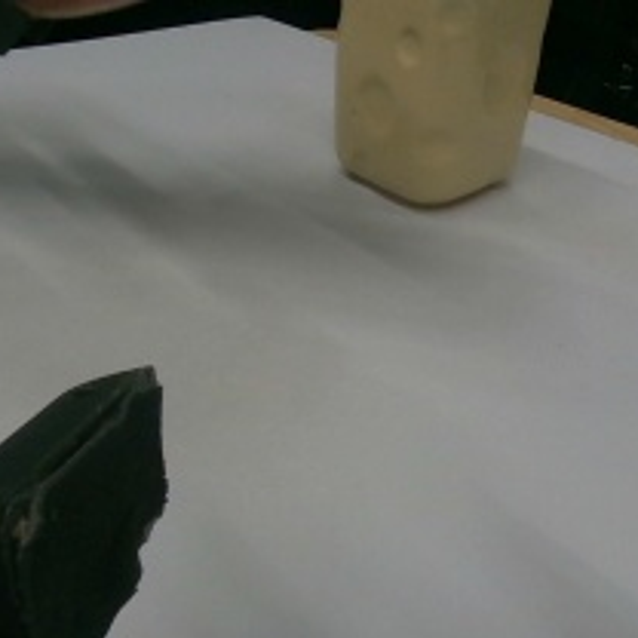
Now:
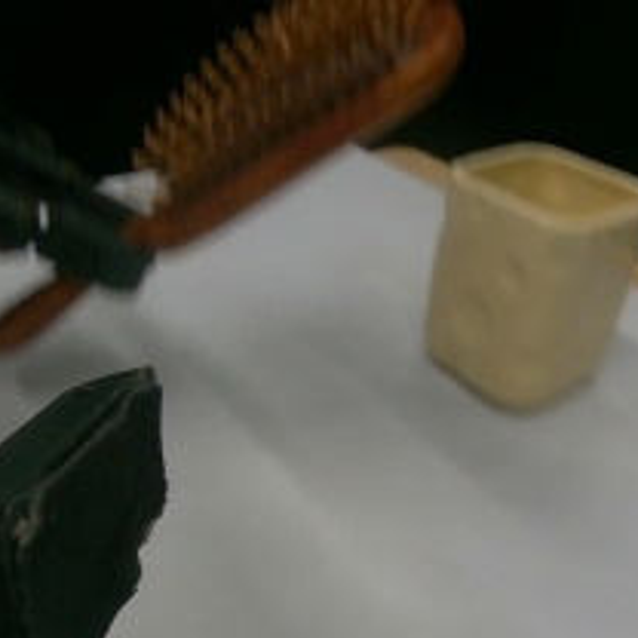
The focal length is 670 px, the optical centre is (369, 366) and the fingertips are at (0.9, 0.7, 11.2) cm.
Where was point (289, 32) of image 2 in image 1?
out of view
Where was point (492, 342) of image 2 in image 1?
[397, 128]
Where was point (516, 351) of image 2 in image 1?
[423, 133]
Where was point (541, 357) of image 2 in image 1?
[448, 137]
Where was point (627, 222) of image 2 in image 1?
out of view
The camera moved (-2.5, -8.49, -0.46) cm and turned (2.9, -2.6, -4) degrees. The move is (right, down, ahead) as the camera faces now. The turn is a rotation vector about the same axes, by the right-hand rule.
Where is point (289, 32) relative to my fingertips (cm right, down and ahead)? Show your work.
Same point in image 1: out of view, so can't triangulate
Estimated depth ≈ 21.4 cm
Right of the camera = (x - centre x) * depth / focal length = (289 - 369) * 21.4 / 670 = -2.6 cm
Down from the camera = (y - centre y) * depth / focal length = (32 - 366) * 21.4 / 670 = -10.7 cm
From the fingertips = (right, down, depth) - fingertips = (-2.6, -10.7, 21.4) - (0.9, 0.7, 11.2) = (-3.5, -11.4, 10.2) cm
Between the fingers? no
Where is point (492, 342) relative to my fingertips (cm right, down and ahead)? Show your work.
Same point in image 1: (397, 128)
Lens distortion: small
With the camera's turn undone = (397, 128) rotated by (-2.9, 2.6, 4) degrees = (442, 168)
Shift in y = 168 - 342 = -174 px
Pixels from centre = 168 - 366 = -198 px
Depth = (focal length * move down - pixels from centre * move ahead) / shift = (670 * (-8.49) - (-198) * (-0.46)) / (-174) = (-5688.3 - 91.08) / (-174) = -5779.38 / (-174) = 33.2 cm
Right of the camera = (x - centre x) * depth / focal length = (492 - 369) * 33.2 / 670 = 6.1 cm
Down from the camera = (y - centre y) * depth / focal length = (342 - 366) * 33.2 / 670 = -1.2 cm
From the fingertips = (right, down, depth) - fingertips = (6.1, -1.2, 33.2) - (0.9, 0.7, 11.2) = (5.2, -1.9, 22.0) cm
Between the fingers? no
